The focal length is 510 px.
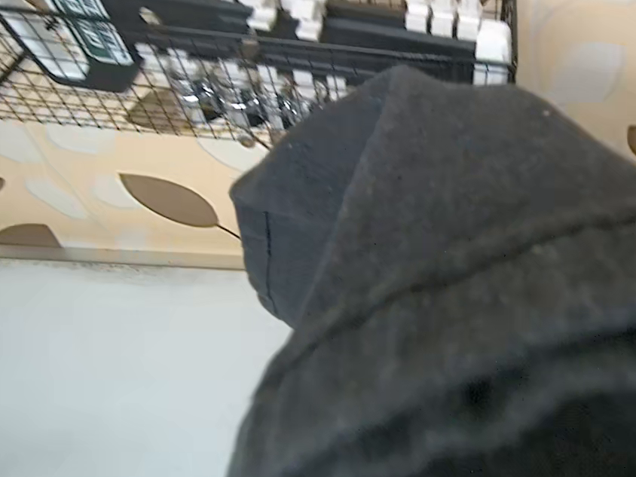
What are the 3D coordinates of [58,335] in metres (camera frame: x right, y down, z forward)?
(-0.281, 0.103, 0.701)

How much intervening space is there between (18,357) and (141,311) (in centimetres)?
12.4

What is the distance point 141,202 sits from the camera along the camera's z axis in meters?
0.682

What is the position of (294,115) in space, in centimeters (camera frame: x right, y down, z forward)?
(-1.1, -7.4, 34.0)

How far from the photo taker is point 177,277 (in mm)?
731

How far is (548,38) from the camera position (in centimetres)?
41.1

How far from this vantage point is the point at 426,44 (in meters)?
0.268

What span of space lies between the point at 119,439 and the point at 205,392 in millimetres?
84

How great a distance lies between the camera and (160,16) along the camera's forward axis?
0.323 meters

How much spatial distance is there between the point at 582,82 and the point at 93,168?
53.3 cm

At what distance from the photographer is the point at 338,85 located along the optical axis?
1.009 feet

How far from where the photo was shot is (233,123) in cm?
37.1

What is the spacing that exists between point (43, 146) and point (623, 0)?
1.981ft

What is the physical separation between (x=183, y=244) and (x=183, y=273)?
0.035 m

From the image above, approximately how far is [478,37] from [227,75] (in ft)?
0.516

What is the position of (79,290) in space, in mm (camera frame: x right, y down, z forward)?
(-276, 58, 744)

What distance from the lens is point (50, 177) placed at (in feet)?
2.231

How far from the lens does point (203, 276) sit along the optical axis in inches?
28.50
